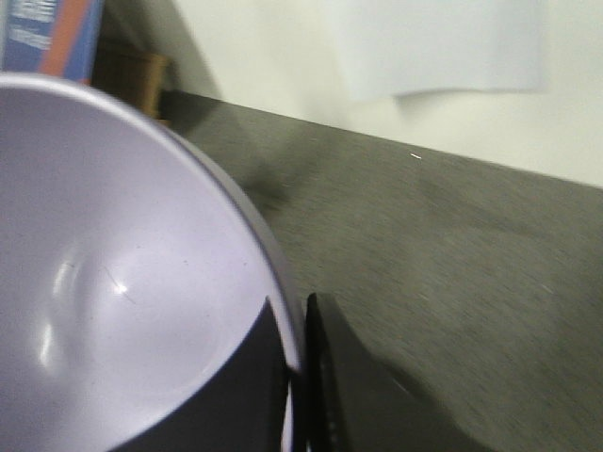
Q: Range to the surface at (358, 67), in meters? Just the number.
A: 0.553
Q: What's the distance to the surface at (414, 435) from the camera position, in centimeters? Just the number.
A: 6.1
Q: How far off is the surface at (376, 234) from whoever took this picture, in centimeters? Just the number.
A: 55.4
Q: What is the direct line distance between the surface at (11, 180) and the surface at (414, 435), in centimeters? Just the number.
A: 13.5
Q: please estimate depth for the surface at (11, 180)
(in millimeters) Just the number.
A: 141
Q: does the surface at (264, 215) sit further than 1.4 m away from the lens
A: Nope
